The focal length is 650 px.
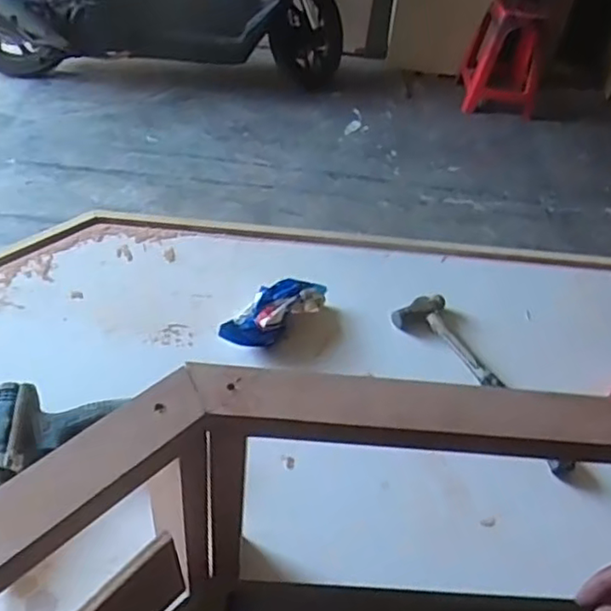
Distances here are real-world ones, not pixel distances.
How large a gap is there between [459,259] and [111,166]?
1967 millimetres

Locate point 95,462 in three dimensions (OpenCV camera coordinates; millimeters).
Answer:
(-140, 105, 433)

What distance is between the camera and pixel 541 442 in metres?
0.503

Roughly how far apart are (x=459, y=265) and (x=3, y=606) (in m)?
0.793

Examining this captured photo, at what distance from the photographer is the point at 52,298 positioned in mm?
934

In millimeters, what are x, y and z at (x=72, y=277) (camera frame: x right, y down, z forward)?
(-348, -41, 970)

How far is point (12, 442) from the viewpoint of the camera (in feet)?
2.316

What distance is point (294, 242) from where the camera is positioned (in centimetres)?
106.7

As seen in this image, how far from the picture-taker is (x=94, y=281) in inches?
38.08

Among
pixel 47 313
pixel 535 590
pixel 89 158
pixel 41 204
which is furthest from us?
pixel 89 158

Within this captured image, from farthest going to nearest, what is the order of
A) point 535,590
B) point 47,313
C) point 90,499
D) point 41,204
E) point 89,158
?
point 89,158 → point 41,204 → point 47,313 → point 535,590 → point 90,499

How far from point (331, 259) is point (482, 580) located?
52.5cm

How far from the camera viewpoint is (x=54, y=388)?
812mm

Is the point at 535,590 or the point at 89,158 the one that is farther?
the point at 89,158

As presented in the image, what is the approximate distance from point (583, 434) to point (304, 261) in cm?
60.3

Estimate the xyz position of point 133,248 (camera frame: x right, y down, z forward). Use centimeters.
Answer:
(-27.2, -8.9, 102.6)

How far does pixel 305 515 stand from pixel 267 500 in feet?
0.155

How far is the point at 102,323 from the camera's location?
90.5 cm

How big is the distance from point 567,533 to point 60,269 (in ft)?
2.562

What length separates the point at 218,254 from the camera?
1043 millimetres

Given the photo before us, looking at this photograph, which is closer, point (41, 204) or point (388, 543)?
point (388, 543)

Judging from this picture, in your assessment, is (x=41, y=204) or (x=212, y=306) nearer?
(x=212, y=306)

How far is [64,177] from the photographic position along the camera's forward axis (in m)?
2.585
